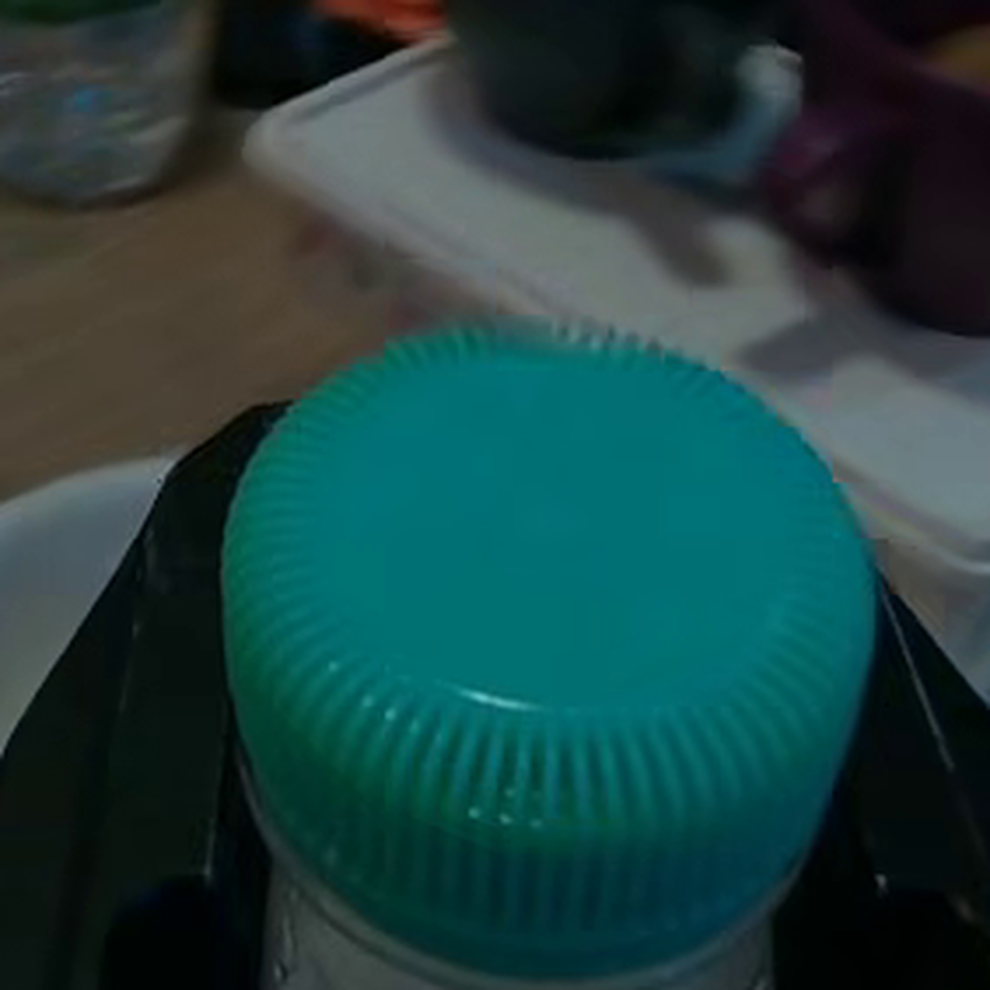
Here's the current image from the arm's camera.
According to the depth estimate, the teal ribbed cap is 6.2 cm from the camera.
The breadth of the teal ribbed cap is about 2.8 cm.
